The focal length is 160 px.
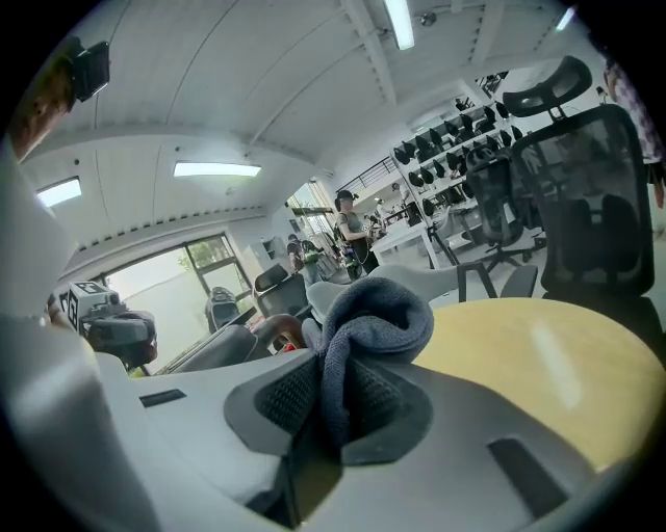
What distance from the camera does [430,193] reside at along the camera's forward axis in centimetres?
190.4

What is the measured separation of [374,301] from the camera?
93mm

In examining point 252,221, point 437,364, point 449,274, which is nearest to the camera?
point 437,364

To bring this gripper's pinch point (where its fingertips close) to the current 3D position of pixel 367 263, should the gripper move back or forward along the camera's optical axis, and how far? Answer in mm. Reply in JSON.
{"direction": "forward", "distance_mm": 1848}

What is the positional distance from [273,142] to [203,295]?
298.6 cm

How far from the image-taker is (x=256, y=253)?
2.94 metres

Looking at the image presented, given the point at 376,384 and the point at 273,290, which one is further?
the point at 273,290

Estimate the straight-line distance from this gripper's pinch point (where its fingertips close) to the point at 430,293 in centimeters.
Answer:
75.2

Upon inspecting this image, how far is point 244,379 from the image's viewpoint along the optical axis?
2.47 inches

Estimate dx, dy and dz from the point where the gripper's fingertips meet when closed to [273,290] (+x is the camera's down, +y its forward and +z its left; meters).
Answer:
(0.136, 1.299, 0.550)

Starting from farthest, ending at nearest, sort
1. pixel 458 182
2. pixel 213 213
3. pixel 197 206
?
pixel 213 213
pixel 197 206
pixel 458 182

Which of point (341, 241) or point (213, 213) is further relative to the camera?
point (213, 213)

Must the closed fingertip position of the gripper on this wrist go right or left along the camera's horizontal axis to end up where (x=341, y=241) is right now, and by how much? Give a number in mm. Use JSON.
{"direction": "right", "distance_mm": 121}

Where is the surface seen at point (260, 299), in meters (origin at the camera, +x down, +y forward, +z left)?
(0.285, 1.423, 0.696)

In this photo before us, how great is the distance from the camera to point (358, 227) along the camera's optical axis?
192.4 centimetres

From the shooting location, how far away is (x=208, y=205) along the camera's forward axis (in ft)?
7.94

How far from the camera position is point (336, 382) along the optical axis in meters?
0.08

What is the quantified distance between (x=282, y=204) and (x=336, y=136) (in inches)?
79.02

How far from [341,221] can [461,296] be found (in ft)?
4.98

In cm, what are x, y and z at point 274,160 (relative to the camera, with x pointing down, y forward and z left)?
(-189.8, 229.4, 101.2)

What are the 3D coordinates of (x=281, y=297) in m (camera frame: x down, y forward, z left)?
(0.251, 1.380, 0.468)

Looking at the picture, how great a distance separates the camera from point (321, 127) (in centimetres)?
212.4

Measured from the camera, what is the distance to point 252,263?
299.4 cm

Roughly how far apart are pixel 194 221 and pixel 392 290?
3.66m

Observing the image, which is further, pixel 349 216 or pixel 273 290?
pixel 349 216

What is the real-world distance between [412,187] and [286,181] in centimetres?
260.5

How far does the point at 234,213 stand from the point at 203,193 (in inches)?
42.63
